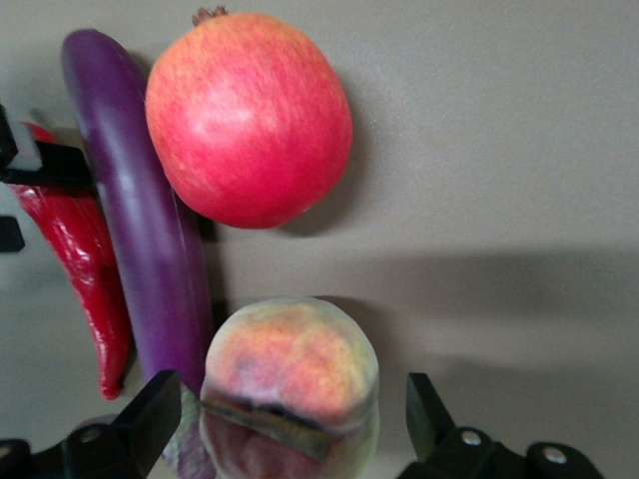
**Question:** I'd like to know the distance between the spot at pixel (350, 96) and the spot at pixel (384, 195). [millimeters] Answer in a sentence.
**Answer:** Between the spot at pixel (350, 96) and the spot at pixel (384, 195), the distance is 49 mm.

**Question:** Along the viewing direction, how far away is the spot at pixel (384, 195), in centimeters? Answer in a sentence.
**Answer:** The z-distance from the camera to the spot at pixel (384, 195) is 17.9 cm.

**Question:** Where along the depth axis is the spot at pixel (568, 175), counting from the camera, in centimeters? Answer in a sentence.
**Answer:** The camera is separated from the spot at pixel (568, 175) by 15.9 cm.

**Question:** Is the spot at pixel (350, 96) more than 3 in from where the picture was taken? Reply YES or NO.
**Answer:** YES

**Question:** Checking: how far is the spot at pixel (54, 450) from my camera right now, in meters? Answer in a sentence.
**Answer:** Looking through the camera, the spot at pixel (54, 450) is about 0.105 m away.

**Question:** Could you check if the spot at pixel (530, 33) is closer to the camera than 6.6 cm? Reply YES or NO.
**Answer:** NO

